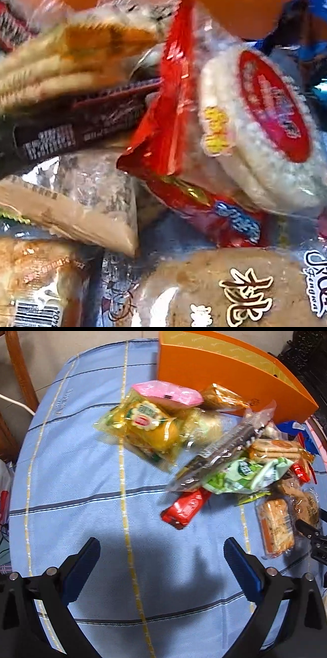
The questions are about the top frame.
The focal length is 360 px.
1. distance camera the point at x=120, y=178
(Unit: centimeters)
12.3 centimeters
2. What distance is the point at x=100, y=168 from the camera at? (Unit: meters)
0.128 meters
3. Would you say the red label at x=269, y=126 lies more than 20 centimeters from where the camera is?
No
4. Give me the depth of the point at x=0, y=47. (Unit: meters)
0.155 meters
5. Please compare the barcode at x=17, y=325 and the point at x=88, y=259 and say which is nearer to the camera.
The barcode at x=17, y=325
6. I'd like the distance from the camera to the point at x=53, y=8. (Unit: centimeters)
16.8 centimeters
